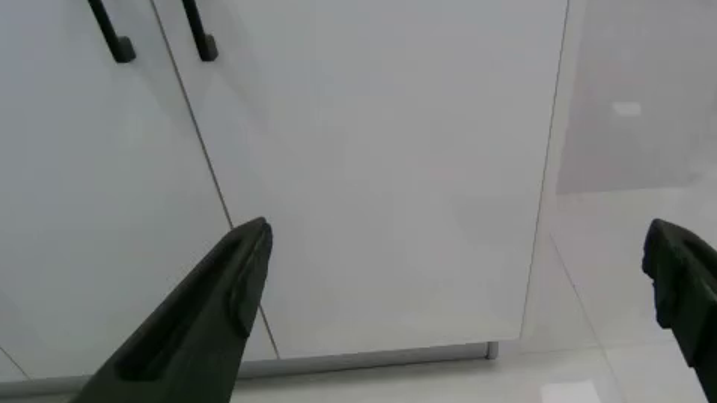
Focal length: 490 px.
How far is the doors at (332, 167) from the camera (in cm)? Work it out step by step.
True span ≈ 37.5 cm
Endpoints: (214, 167), (544, 167)
Span in the image = 544 - 214 = 330 px
Depth = focal length × true span / span in the image = 490 × 37.5 / 330 = 55.7 cm
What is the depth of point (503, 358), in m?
0.841
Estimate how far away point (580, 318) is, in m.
0.890
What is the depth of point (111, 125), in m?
0.506
